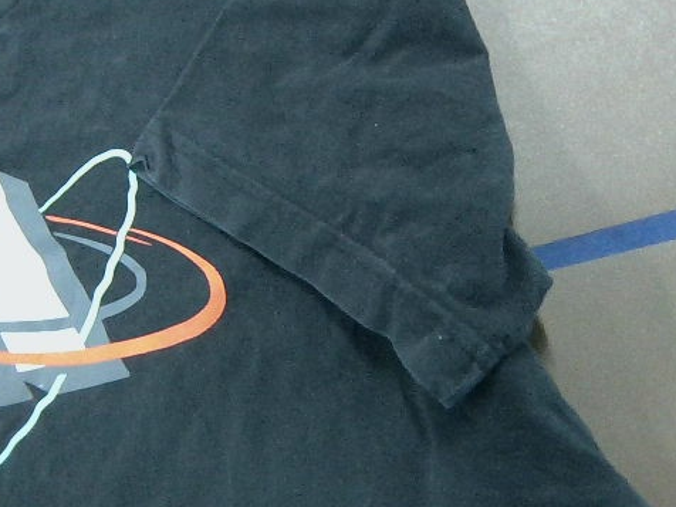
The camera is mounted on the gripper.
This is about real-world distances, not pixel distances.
Calculate the distance from the spot at (381, 13) to the spot at (192, 242).
Answer: About 124 millimeters apart.
For this image, determine the depth of the spot at (120, 459).
Answer: Approximately 279 millimeters.
Estimate the real-world distance between the spot at (317, 266) and the spot at (541, 61).
Answer: 116 millimeters
Is it the spot at (12, 142) or the spot at (317, 266) that's closer to the camera?
Answer: The nearer one is the spot at (317, 266).
I wonder if the spot at (381, 13) is further away from the camera than the spot at (563, 473). True or false?
Answer: True
